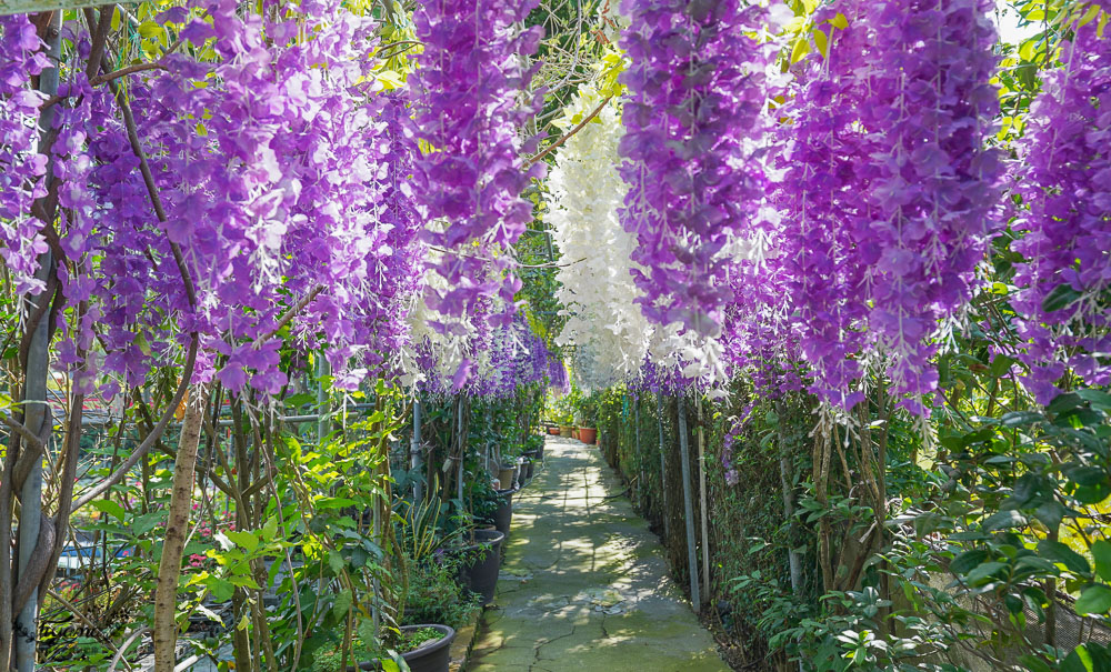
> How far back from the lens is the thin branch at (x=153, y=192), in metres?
Somewhere near 3.960 m.
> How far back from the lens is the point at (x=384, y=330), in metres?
Somewhere near 5.035 m.
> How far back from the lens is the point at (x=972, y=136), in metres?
Somewhere near 3.346 m.
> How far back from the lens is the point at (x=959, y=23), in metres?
Somewhere near 3.335 m.
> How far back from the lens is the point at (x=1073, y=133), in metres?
Somewhere near 3.597 m.
